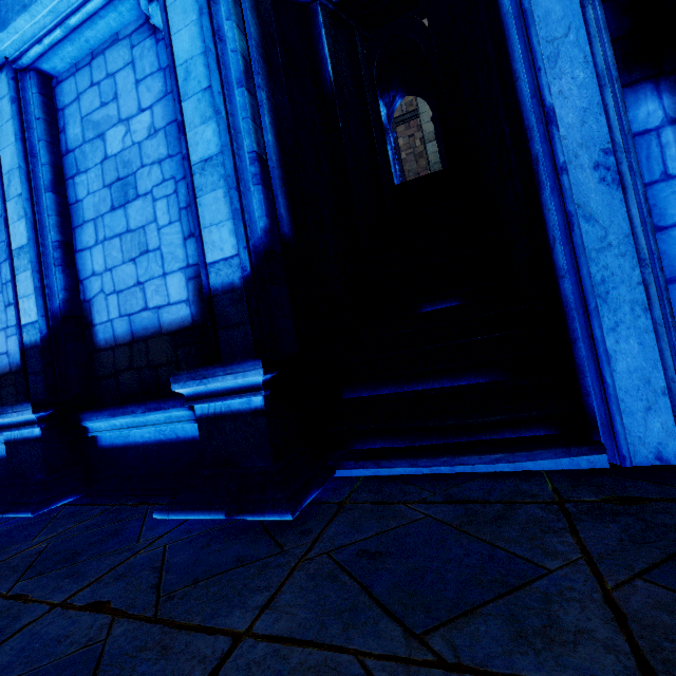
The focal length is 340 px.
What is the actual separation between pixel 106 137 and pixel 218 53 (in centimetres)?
207

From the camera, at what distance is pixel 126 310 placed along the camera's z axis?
4199 mm

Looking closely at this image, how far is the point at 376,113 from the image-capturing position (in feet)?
38.1

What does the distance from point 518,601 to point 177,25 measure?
518 cm

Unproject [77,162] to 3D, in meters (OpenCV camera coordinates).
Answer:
(-3.46, -2.34, 4.50)

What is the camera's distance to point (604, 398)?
2416 millimetres

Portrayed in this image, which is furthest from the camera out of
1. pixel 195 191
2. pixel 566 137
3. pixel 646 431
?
pixel 195 191

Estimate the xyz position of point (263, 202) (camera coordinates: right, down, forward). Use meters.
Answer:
(-0.72, -1.31, 3.25)

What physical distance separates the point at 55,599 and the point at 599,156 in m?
4.48

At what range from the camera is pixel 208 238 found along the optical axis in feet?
10.7

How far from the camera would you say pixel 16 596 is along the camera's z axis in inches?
81.0

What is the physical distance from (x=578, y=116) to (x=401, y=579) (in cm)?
320

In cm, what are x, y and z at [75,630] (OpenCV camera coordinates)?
(-129, 143, 166)

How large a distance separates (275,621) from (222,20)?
483cm

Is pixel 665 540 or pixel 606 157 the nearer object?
pixel 665 540

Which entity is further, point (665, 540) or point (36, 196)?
point (36, 196)

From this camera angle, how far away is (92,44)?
430cm

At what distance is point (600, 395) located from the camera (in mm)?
2455

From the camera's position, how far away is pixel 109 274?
4305mm

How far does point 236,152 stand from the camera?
10.5 ft

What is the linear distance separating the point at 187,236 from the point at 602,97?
3890mm

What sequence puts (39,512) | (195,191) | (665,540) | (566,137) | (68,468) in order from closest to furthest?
(665,540)
(566,137)
(195,191)
(39,512)
(68,468)
